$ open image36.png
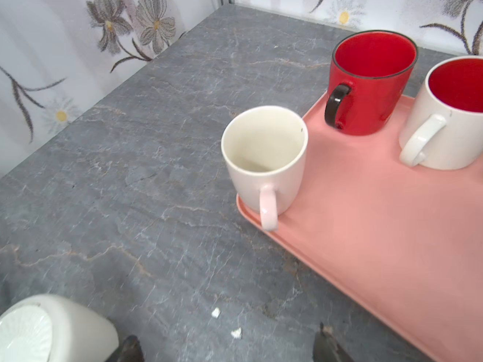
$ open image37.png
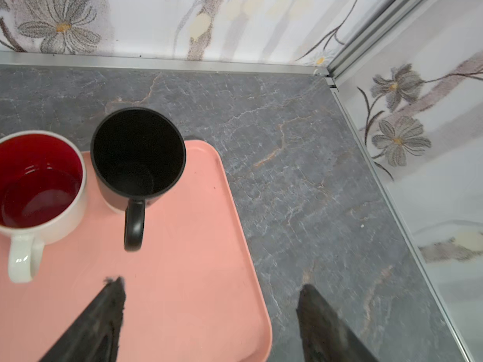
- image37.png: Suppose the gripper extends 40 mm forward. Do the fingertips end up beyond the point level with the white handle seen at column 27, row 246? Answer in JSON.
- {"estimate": false}
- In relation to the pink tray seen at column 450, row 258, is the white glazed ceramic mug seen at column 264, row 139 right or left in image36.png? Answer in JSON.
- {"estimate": "left"}
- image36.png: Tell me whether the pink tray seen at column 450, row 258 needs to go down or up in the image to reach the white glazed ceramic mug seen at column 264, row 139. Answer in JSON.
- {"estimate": "up"}
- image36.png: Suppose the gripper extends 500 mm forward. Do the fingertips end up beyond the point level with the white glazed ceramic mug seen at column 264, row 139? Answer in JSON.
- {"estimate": true}
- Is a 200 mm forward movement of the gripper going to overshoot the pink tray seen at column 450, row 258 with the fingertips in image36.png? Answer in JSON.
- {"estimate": true}
